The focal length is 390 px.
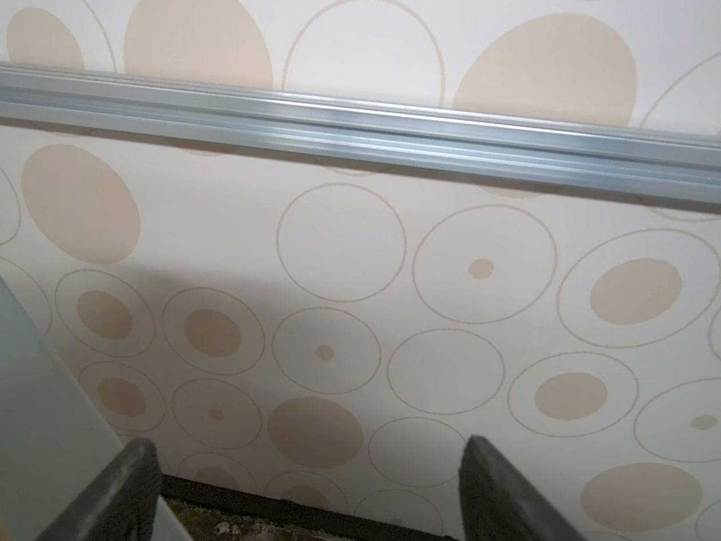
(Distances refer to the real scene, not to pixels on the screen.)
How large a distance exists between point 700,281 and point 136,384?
1.683 ft

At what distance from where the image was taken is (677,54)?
0.24 m

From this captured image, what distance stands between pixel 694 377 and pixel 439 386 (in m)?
0.20

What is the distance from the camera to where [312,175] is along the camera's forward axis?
0.28m

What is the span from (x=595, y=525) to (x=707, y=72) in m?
0.44

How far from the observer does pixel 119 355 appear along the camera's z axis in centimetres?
38.5

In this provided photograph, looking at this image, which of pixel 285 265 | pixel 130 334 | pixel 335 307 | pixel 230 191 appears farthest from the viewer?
pixel 130 334

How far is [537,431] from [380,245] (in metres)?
0.24

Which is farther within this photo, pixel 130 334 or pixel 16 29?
pixel 130 334

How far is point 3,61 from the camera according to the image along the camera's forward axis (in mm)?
235

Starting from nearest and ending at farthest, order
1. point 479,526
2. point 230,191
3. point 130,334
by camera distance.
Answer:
point 479,526, point 230,191, point 130,334

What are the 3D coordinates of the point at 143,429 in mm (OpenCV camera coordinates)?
(-262, 178, 444)

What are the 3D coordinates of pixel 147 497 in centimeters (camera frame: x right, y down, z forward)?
(-5.0, 4.9, 8.7)

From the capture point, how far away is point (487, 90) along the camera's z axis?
0.806ft

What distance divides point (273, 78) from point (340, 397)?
29.1 centimetres

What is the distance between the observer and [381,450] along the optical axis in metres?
0.44

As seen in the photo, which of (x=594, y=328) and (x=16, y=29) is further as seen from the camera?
(x=594, y=328)

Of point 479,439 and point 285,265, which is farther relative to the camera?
point 285,265

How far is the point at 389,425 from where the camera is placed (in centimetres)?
42.1

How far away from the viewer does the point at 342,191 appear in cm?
28.7

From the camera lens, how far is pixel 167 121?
0.23 m

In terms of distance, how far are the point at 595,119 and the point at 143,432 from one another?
52.5 centimetres

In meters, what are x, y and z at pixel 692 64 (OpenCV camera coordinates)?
(0.184, -0.110, 0.239)
